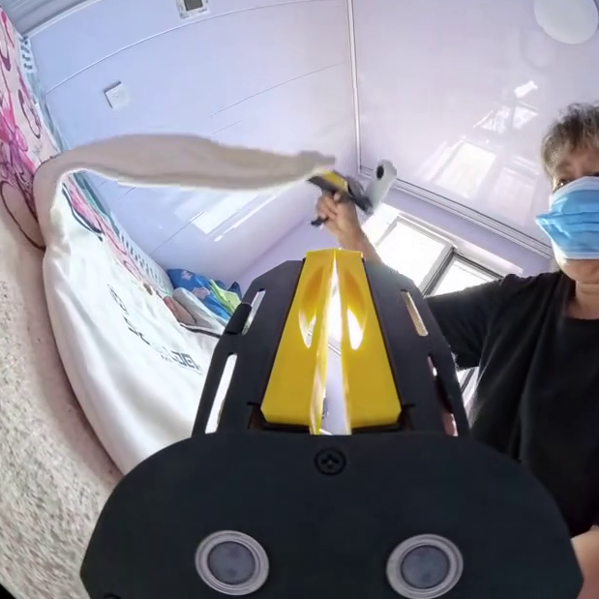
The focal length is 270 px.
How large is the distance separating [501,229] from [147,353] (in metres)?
3.252

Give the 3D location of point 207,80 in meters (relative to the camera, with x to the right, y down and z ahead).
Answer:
(-0.693, -1.440, 1.415)

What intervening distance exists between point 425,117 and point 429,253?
1450 mm

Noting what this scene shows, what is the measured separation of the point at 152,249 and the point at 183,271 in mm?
297

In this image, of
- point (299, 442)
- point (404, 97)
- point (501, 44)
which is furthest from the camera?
point (404, 97)

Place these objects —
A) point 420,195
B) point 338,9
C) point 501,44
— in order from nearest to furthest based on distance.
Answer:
point 501,44 < point 338,9 < point 420,195

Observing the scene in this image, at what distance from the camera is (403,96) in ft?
6.781

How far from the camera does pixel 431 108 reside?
1982 millimetres

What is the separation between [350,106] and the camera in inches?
97.48

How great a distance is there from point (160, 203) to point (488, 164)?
2.966 m

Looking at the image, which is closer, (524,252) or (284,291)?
(284,291)

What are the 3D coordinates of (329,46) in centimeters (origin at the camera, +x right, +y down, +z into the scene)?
(19.9, -230.1, 178.0)

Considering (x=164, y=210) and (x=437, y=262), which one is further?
(x=437, y=262)

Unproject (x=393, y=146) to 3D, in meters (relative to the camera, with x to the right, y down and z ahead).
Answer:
(1.061, -1.746, 2.654)

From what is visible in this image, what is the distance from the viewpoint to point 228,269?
8.649 ft

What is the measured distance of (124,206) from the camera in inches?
61.93

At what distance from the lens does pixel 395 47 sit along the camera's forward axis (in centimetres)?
168.6

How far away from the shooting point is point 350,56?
199.9 cm

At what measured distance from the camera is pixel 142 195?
1627 millimetres

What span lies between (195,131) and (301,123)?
43.22 inches

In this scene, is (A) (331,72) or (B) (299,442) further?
(A) (331,72)

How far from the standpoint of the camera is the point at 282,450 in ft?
0.181

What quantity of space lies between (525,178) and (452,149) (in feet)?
2.692
